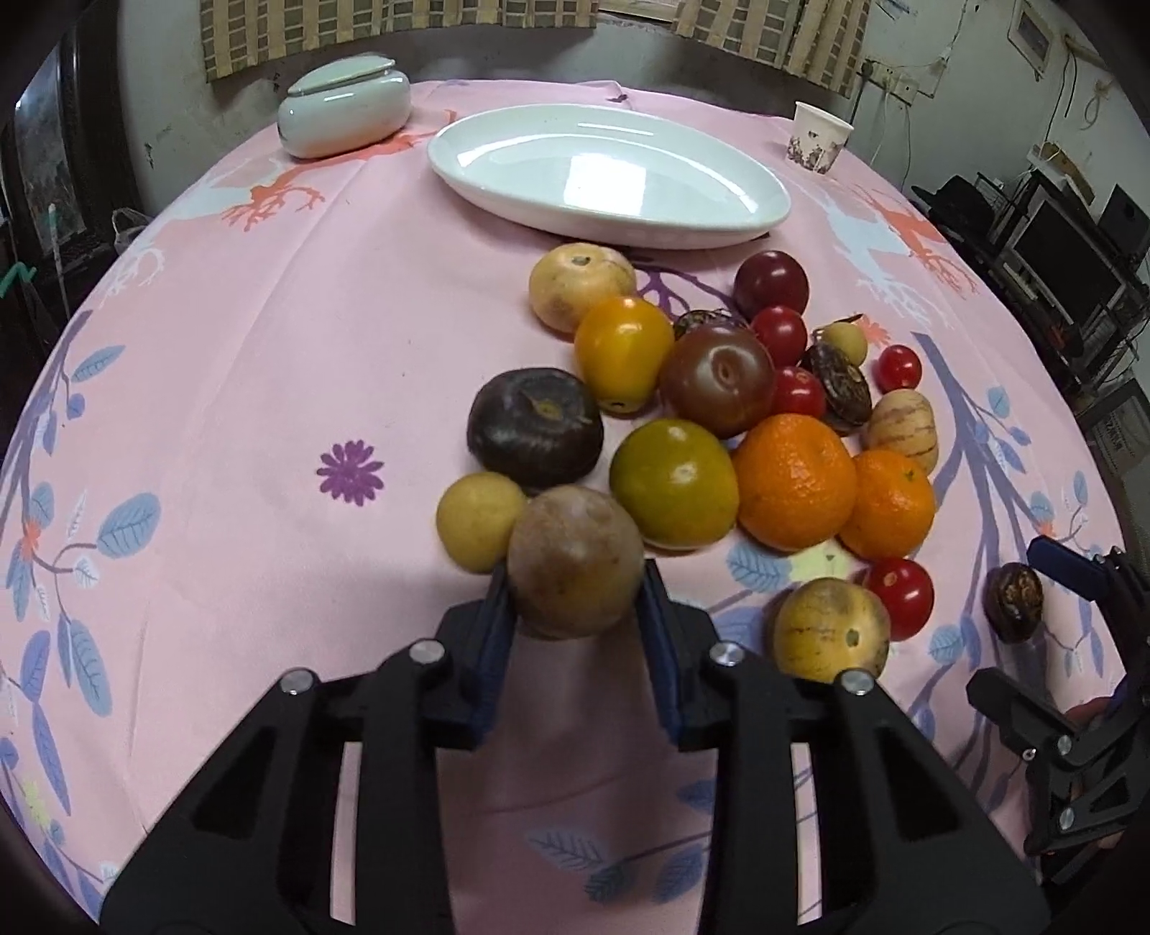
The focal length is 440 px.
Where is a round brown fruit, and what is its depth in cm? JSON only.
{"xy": [576, 546], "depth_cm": 10.0}
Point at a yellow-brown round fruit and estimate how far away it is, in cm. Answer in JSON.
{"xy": [832, 628], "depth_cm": 10.4}
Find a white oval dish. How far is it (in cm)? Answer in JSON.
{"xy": [573, 170], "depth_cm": 27.8}
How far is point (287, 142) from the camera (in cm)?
26.9
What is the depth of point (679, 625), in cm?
9.0
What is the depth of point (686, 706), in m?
0.07
